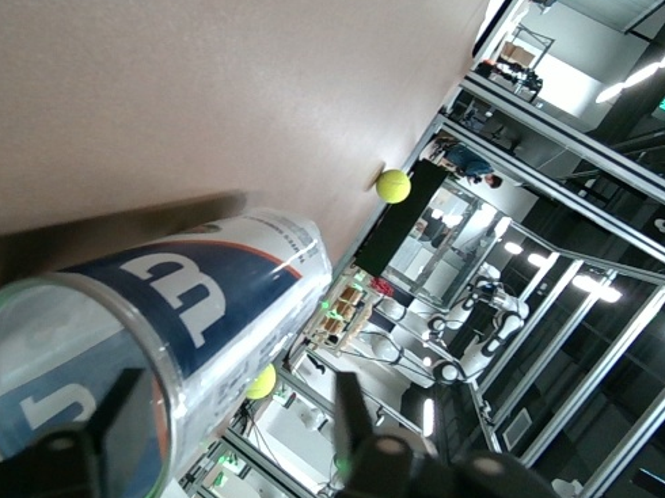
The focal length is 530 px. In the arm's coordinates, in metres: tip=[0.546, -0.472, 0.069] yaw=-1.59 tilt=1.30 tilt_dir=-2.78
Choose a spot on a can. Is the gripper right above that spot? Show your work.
Can: at (200, 292)
Going straight down, the gripper lands at: (218, 398)
Error right in the image ≈ 0.023 m (as if seen from straight overhead; perspective puts the point's pixel left of the landing spot)
Error up in the image ≈ 0.006 m
Image right, in the arm's axes = (cos(yaw), sin(yaw)) = (cos(-1.59), sin(-1.59)) = (-0.019, -1.000)
Image up, in the arm's axes = (-sin(yaw), cos(yaw)) = (1.000, -0.019)
Move = error right * image right + error up * image up = 0.023 * (-0.019, -1.000) + 0.006 * (1.000, -0.019) = (0.006, -0.023) m
New position = tip + move = (0.546, -0.472) + (0.006, -0.023) = (0.552, -0.495) m
Length of the move = sqrt(0.006^2 + (-0.023)^2) = 0.024 m
Lined up (within 0.02 m)? 0.024 >= 0.02, so no
